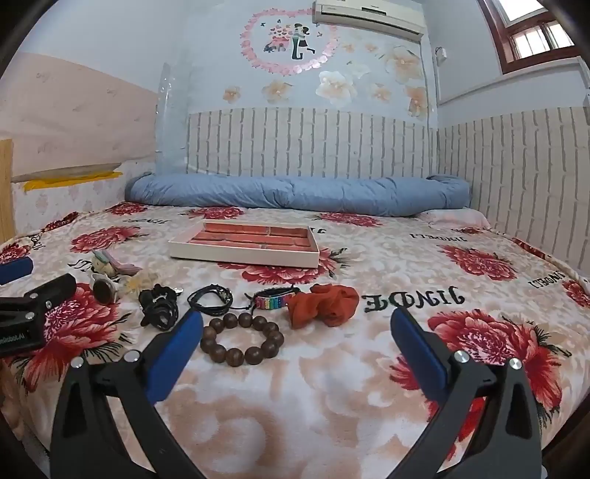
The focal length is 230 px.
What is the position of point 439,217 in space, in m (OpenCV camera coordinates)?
(0.694, -0.119, 0.938)

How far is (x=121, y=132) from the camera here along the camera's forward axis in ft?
3.044

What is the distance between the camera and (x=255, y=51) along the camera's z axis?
1182 millimetres

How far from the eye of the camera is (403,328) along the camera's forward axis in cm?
9.3

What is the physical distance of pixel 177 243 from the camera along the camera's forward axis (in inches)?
17.39

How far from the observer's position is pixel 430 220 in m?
0.959

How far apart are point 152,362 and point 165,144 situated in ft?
5.781

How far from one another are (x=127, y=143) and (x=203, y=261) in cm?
118.2

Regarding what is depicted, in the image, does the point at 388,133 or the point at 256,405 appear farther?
the point at 388,133

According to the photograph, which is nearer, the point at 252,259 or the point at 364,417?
the point at 364,417

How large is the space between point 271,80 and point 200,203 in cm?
97.9

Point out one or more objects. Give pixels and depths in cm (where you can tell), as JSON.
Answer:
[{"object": "orange scrunchie", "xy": [324, 304], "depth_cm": 25.1}, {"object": "black cord bracelet", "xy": [210, 299]}, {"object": "wooden bead bracelet", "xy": [241, 339]}, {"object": "rainbow bracelet", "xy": [275, 300]}]

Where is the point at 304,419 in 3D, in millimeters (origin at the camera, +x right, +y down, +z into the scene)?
(7, 141, 140)

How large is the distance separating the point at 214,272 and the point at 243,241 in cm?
18.7

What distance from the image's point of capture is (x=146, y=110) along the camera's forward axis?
1.105m

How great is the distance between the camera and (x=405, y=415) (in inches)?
5.40

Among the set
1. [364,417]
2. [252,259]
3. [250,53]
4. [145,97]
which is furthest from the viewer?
[250,53]

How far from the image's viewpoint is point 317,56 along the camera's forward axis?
1.194 meters
